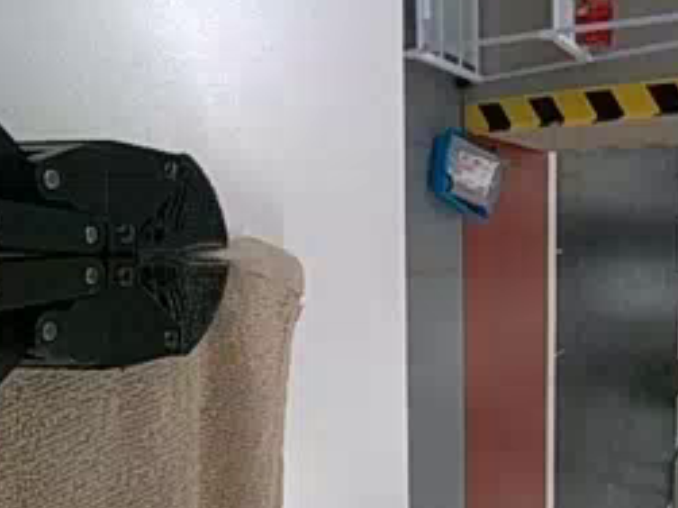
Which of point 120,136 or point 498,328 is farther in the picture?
point 498,328

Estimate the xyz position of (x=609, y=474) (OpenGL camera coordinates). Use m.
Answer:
(1.813, -1.486, -3.704)

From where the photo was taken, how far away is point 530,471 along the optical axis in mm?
2639

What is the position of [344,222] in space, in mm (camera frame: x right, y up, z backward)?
(4, 17, -324)

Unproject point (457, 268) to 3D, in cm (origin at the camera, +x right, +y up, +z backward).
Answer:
(43.0, -5.3, -206.4)

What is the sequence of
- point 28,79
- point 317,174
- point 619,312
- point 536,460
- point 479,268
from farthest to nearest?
point 619,312 → point 536,460 → point 479,268 → point 317,174 → point 28,79

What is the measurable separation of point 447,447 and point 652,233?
3.394m

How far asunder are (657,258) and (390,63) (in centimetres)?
511.3

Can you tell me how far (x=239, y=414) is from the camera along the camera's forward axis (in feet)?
0.823

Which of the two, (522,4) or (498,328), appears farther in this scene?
(498,328)

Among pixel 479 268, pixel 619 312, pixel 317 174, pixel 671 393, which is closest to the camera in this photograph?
pixel 317 174

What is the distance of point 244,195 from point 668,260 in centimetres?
566.5

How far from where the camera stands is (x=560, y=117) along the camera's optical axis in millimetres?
1823

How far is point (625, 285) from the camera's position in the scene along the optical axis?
12.748ft

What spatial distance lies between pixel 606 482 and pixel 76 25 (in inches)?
165.25

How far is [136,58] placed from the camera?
23.3cm

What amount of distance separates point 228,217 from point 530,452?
2.721 meters

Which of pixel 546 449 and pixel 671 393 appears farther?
pixel 671 393

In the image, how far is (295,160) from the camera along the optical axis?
0.968ft

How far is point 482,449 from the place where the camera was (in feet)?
7.394

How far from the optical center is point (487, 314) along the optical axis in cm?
225.2

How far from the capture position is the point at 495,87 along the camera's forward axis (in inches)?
76.04

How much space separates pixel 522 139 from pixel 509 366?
957 mm
